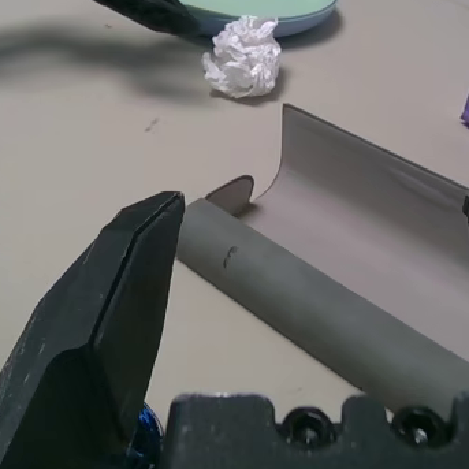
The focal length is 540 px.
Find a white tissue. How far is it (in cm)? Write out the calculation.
Pixel: (242, 69)
Opposite edges: (203, 57), (278, 57)
Size in pixels = 278 - 203 = 75 px
Physical size ≈ 5.6 cm
Depth = focal length * physical size / size in pixels = 540 * 5.6 / 75 = 40.3 cm
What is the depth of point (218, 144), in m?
0.339
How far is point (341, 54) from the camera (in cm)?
47.0
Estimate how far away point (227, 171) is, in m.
0.317
